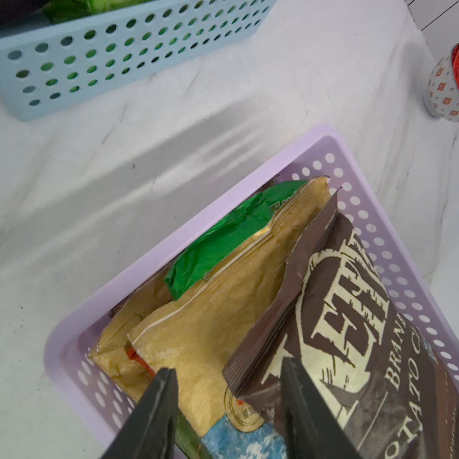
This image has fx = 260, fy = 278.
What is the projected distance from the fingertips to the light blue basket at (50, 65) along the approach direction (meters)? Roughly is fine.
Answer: Around 0.13 m
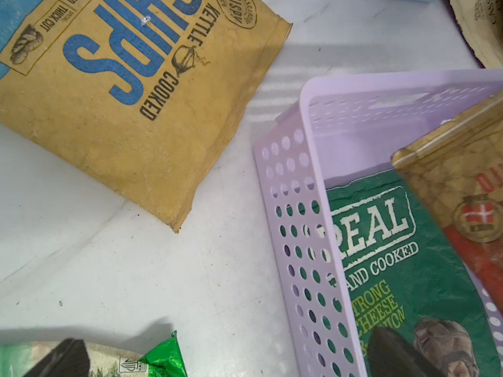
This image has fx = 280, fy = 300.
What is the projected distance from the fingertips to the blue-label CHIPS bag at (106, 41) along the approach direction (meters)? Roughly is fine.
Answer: Around 0.15 m
